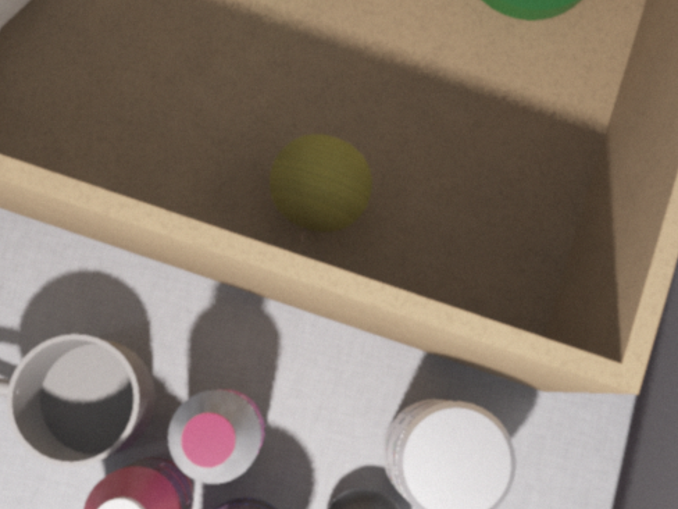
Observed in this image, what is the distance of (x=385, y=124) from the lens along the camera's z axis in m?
0.815

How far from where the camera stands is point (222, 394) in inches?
26.47

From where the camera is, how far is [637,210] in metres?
0.656

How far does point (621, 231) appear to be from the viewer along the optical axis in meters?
0.676

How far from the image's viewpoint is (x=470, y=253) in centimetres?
80.6

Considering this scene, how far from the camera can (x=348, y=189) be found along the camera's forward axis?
29.22 inches

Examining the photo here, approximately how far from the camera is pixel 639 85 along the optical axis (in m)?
0.759

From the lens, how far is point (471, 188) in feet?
2.663

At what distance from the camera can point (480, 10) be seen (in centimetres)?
82.8
